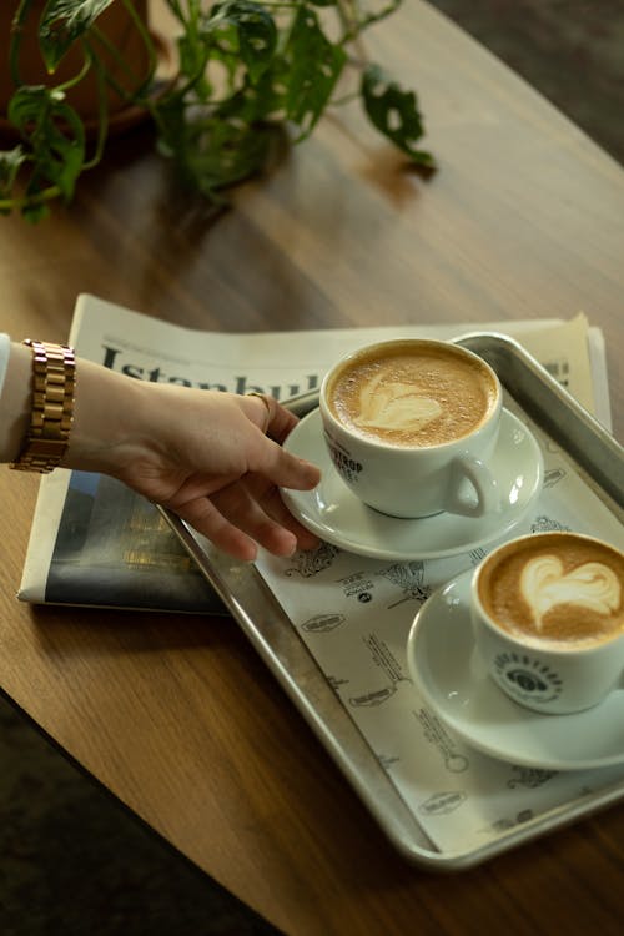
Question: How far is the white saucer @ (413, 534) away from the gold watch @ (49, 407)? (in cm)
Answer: 21.1 centimetres

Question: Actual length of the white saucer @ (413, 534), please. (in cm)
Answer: 13.8 centimetres

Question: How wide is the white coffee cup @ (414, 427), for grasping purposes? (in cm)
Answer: 10.1 centimetres

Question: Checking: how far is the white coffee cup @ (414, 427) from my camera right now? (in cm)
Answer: 96.2 centimetres

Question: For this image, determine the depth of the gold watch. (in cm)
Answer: 95.9 centimetres

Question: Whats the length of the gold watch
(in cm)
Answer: 7.1 centimetres

